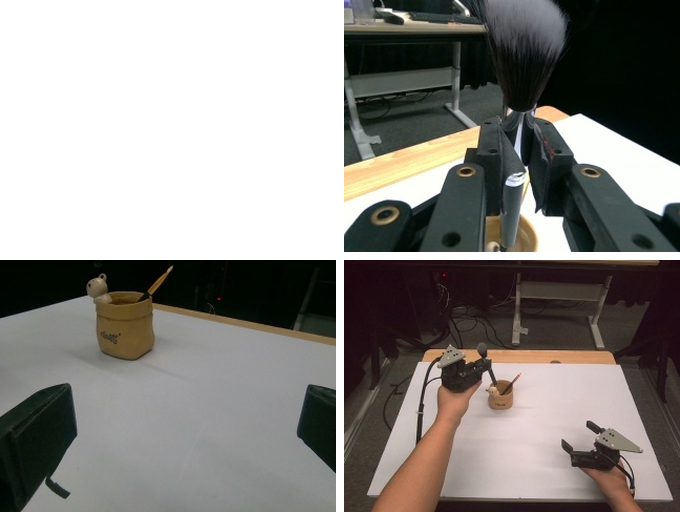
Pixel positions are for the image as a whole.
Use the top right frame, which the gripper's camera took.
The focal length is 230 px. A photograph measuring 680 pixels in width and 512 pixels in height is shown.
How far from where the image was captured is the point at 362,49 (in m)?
1.294

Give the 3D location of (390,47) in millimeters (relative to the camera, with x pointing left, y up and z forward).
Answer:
(783, 506, 1406)

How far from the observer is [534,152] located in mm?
95

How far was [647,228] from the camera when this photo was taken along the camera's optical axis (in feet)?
0.173

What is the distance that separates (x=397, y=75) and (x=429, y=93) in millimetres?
680

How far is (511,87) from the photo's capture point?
84 millimetres

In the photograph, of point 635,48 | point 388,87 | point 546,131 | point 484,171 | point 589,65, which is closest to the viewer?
point 484,171

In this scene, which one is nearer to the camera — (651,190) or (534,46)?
(534,46)

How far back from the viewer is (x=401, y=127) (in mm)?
1609

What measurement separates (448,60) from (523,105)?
69.30 inches

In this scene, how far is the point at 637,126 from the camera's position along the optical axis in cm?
116.7

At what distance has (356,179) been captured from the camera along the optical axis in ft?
1.119

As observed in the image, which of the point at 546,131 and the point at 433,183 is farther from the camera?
the point at 433,183

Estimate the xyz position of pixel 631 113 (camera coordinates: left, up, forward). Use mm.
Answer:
(-585, 65, 1176)

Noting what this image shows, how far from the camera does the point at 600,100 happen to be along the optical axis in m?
1.309

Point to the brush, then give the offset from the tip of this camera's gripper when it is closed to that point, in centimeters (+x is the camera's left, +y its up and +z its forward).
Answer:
(524,52), offset (-0.5, 3.2, -3.8)

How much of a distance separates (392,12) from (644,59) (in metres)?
1.384

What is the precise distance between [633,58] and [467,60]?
146.4cm
